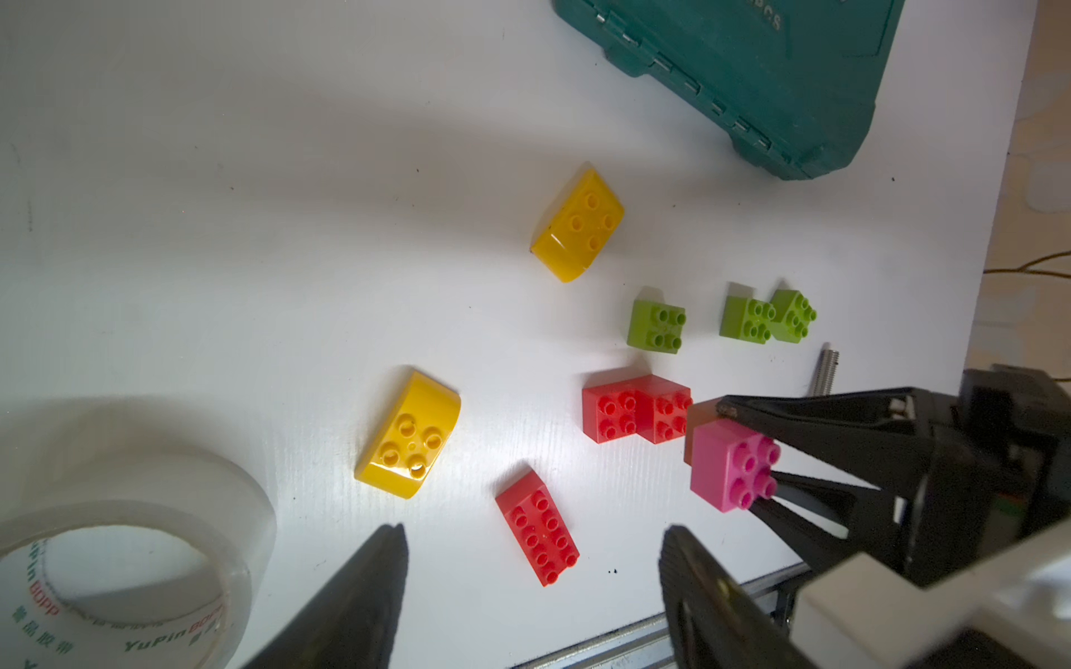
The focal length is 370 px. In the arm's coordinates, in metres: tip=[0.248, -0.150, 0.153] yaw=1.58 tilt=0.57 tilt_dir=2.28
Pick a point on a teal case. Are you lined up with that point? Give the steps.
Teal case: at (778, 66)
Spot straight below the gripper: (436, 407)
Gap right in the image ≈ 0.199 m
Gap up in the image ≈ 0.184 m
Image right, in the arm's axes = (cos(yaw), sin(yaw)) = (cos(1.58), sin(1.58)) = (-0.009, 1.000)
Image up, in the arm's axes = (-sin(yaw), cos(yaw)) = (-1.000, -0.009)
Move = gap right × image right + gap up × image up = 0.199 × (-0.009, 1.000) + 0.184 × (-1.000, -0.009) = (-0.186, 0.197) m
Target = tip + move = (0.248, -0.150) + (-0.186, 0.197) = (0.062, 0.047) m
Distance to move = √((-0.186)² + 0.197²) = 0.271 m
Lined up (within 0.02 m)? 0.271 ≥ 0.02, so no
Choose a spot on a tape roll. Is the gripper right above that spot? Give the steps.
Tape roll: at (176, 512)
Spot straight below the gripper: (436, 407)
Gap right in the image ≈ -0.103 m
Gap up in the image ≈ -0.018 m
Image right, in the arm's axes = (cos(yaw), sin(yaw)) = (cos(1.58), sin(1.58)) = (-0.009, 1.000)
Image up, in the arm's axes = (-sin(yaw), cos(yaw)) = (-1.000, -0.009)
Move = gap right × image right + gap up × image up = -0.103 × (-0.009, 1.000) + (-0.018) × (-1.000, -0.009) = (0.019, -0.103) m
Target = tip + move = (0.248, -0.150) + (0.019, -0.103) = (0.267, -0.253) m
Distance to move = √(0.019² + (-0.103)²) = 0.105 m
Lined up (within 0.02 m)? 0.105 ≥ 0.02, so no
